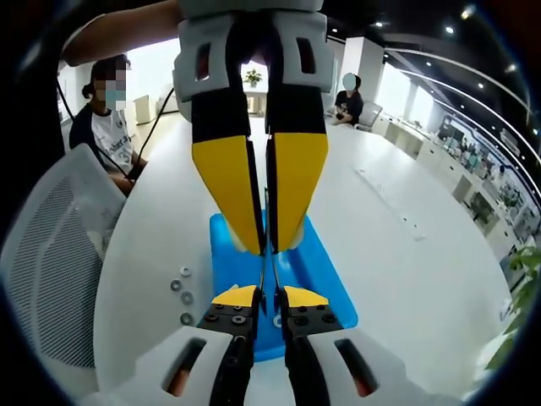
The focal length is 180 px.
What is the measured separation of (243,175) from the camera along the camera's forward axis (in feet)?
0.204

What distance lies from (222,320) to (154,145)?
2869mm

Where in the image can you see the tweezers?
[262,275]

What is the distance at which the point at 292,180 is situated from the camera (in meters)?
0.064

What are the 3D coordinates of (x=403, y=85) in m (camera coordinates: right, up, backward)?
(3.174, 2.923, -2.674)

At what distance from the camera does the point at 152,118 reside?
10.273 ft

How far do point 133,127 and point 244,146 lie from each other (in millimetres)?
3922

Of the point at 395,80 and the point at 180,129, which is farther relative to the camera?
the point at 395,80

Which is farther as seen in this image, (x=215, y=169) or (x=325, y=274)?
(x=325, y=274)

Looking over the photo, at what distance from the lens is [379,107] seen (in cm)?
168.4

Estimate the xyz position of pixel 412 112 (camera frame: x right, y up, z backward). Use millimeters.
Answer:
(3396, 2267, -2863)

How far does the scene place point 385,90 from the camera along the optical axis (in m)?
2.927

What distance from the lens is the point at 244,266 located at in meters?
0.218

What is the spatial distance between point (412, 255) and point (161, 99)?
197.08 inches

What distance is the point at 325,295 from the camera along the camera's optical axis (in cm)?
17.8

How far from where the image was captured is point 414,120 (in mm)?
2907

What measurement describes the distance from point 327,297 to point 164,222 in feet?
0.852

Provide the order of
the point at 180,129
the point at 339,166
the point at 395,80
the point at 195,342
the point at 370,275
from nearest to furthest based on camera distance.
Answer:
the point at 195,342, the point at 370,275, the point at 339,166, the point at 180,129, the point at 395,80
